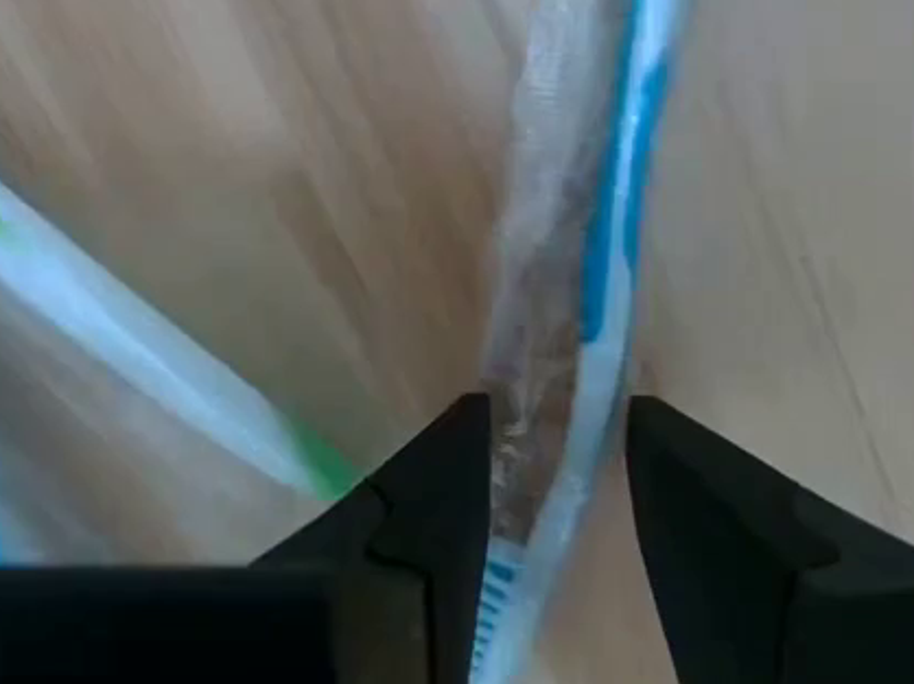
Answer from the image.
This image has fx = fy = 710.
Which way, and how far, should the hand shift sideways to be centered on the wrapped blue toothbrush at (606, 234)? A rough figure will do. Spell it out.
right: seven millimetres
How far forward until the jaws are level with the wrapped blue toothbrush at (606, 234)? A rough figure will do. Spell it out.
twelve millimetres
